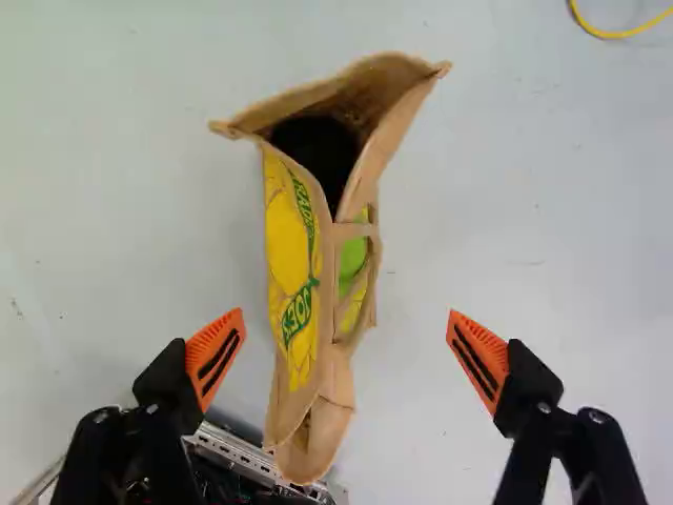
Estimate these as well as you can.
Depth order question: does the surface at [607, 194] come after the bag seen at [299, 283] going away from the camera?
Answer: Yes.
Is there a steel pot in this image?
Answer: No.
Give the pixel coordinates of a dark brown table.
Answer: I can't find the dark brown table in this picture.
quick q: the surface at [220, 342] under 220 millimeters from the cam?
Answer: Yes.
